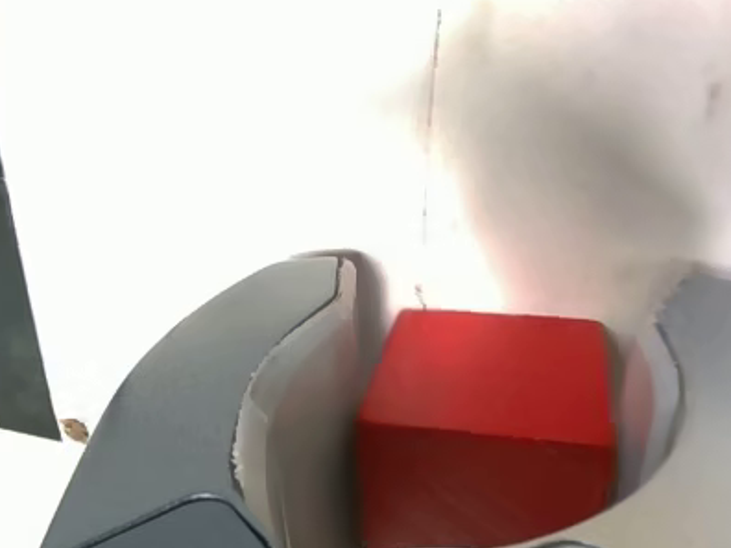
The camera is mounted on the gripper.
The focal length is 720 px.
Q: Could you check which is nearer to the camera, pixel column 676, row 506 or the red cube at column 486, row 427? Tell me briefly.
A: Pixel column 676, row 506 is closer to the camera.
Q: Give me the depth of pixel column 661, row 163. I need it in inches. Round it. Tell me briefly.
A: 5 in, roughly.
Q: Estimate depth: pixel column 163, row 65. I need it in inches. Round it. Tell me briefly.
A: Depth: 5 in.
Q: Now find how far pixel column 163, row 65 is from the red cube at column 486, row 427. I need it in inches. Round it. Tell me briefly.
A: 3 in
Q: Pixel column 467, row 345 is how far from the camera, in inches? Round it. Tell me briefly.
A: Roughly 5 in.
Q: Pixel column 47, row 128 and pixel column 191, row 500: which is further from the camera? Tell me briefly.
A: Probably pixel column 47, row 128.
